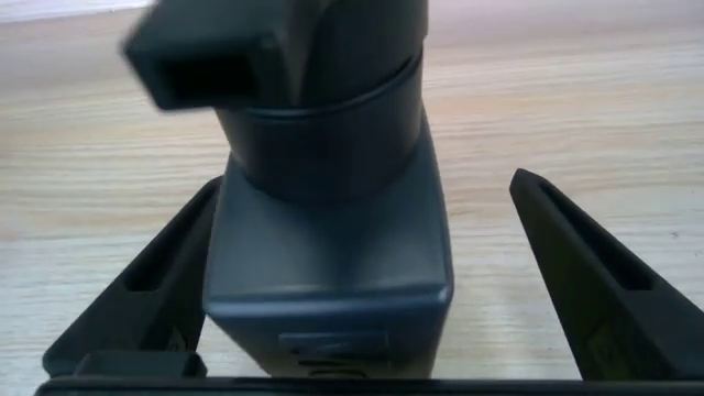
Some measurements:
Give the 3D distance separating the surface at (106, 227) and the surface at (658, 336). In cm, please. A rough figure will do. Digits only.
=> 22
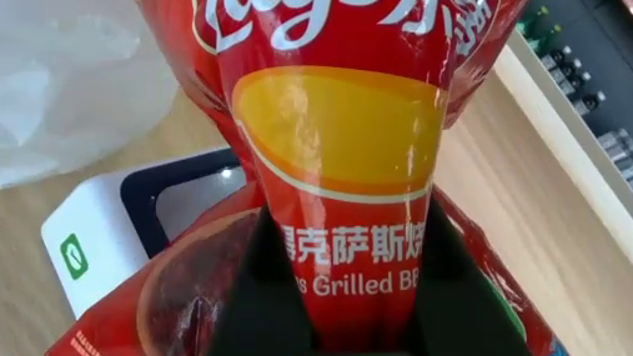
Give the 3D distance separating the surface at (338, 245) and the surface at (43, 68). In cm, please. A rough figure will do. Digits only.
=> 13
